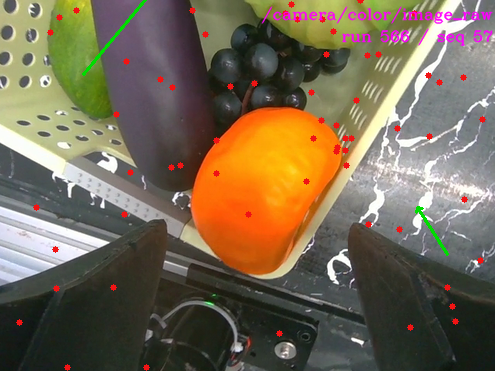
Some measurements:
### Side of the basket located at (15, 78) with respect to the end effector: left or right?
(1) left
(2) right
(1) left

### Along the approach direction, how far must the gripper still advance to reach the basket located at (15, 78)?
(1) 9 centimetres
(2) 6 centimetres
(1) 9 centimetres

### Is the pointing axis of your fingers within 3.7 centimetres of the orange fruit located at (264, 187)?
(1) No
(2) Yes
(2) Yes

